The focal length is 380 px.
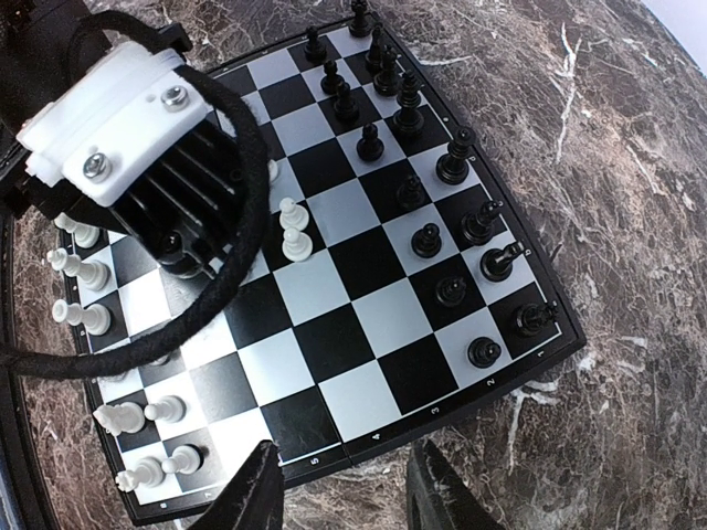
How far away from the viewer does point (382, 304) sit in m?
0.191

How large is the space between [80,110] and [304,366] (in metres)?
0.150

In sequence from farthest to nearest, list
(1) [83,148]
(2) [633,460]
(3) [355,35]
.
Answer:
(3) [355,35], (2) [633,460], (1) [83,148]

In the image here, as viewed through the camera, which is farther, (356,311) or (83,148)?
(356,311)

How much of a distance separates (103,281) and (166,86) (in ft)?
0.555

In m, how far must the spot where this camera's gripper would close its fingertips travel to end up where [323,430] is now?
0.088

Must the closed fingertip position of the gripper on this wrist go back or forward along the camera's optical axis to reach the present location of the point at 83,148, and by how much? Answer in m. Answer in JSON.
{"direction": "back", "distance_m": 0.018}

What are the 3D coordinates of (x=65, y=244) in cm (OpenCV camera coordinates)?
(-19.6, -1.5, 21.8)

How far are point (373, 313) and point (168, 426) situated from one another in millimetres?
129

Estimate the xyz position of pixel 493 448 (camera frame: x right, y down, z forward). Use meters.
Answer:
(0.082, 0.100, 0.181)

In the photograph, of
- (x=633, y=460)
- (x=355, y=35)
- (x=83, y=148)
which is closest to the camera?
(x=83, y=148)

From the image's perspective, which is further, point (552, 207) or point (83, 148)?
point (552, 207)

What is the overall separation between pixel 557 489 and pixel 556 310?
11.3 centimetres

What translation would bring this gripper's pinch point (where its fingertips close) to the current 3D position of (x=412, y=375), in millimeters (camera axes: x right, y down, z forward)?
(34, 2, 87)

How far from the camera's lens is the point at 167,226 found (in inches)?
3.01

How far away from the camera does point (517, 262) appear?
7.51 inches

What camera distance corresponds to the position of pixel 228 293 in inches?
3.13

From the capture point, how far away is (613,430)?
175mm

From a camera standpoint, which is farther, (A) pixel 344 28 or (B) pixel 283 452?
(A) pixel 344 28

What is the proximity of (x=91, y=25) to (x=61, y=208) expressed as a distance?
0.219 ft

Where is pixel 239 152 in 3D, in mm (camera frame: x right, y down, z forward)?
(-24, -26, 83)

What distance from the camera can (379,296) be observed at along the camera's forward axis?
0.630ft

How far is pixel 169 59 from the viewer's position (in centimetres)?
8.7

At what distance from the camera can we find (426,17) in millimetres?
269

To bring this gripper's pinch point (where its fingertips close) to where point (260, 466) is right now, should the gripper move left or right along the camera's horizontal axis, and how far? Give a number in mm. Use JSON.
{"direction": "left", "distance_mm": 20}

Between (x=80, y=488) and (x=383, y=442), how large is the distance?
0.213 m

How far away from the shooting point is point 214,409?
0.182 m
